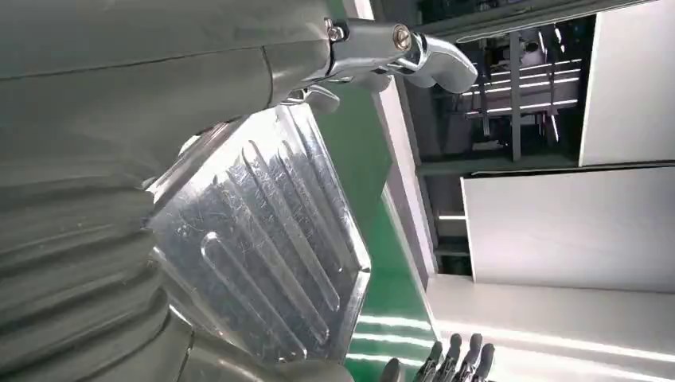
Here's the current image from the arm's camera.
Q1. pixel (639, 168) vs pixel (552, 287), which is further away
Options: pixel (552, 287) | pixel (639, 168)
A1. pixel (552, 287)

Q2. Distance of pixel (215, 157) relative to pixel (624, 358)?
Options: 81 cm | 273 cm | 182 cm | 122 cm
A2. 273 cm

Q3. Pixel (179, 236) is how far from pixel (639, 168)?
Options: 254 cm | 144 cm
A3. 254 cm

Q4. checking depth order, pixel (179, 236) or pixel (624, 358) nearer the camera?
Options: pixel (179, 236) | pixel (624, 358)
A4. pixel (179, 236)

